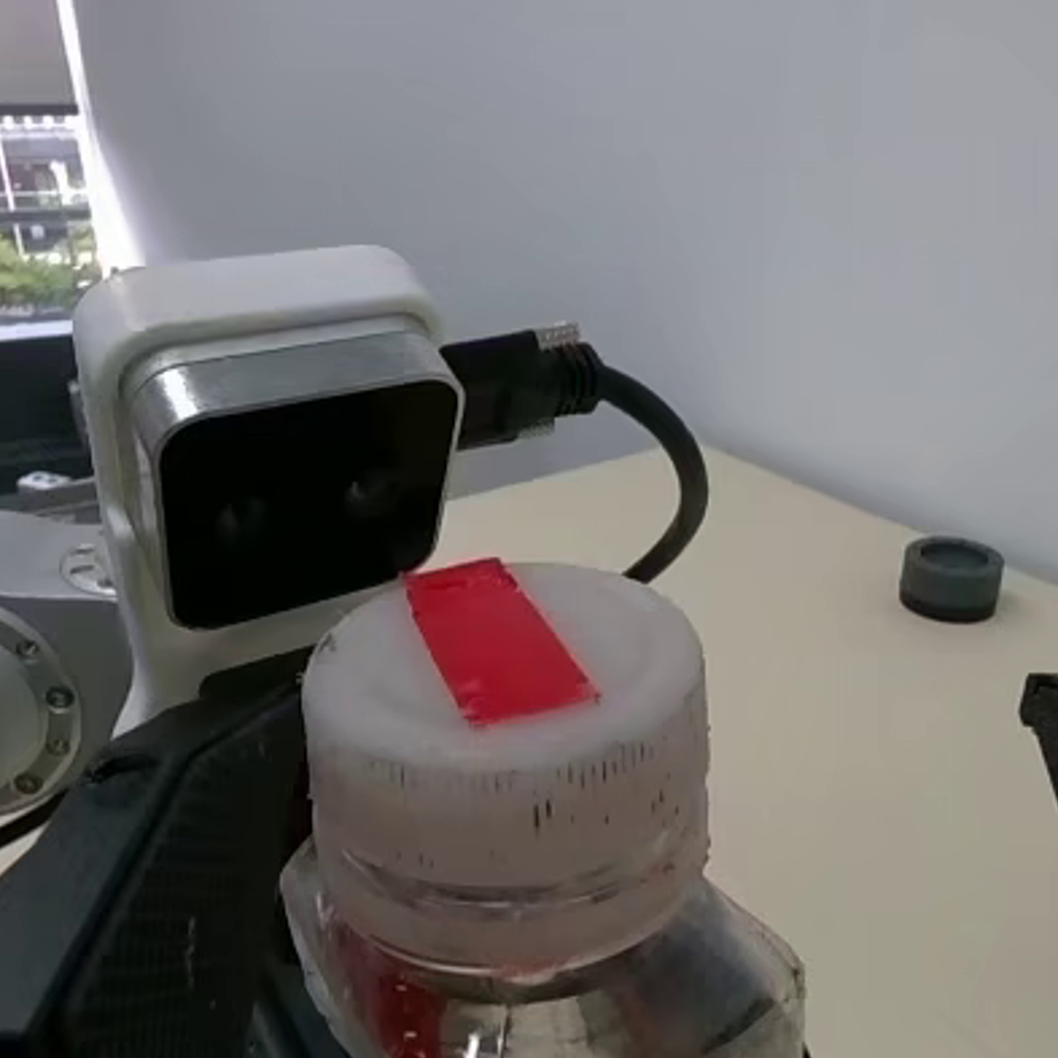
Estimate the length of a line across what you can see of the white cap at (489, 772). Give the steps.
Real span ≈ 3.4 cm
Edge pixels: (314, 788), (705, 754)
Apparent span = sqrt((705 - 314)^2 + (788 - 754)^2) = 392 px
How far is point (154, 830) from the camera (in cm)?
6.9
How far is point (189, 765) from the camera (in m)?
0.075
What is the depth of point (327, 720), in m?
0.089
